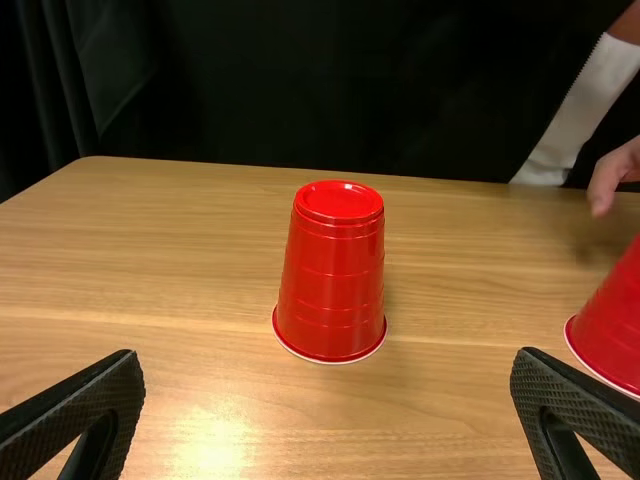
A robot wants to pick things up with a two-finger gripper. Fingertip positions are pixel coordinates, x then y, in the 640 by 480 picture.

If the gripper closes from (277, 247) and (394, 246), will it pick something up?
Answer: Yes

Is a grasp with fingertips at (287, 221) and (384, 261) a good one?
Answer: Yes

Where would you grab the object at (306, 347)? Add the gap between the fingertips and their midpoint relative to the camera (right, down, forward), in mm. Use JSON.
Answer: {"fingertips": [[272, 237], [398, 249]], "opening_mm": 88, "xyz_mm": [8, 4, 276]}

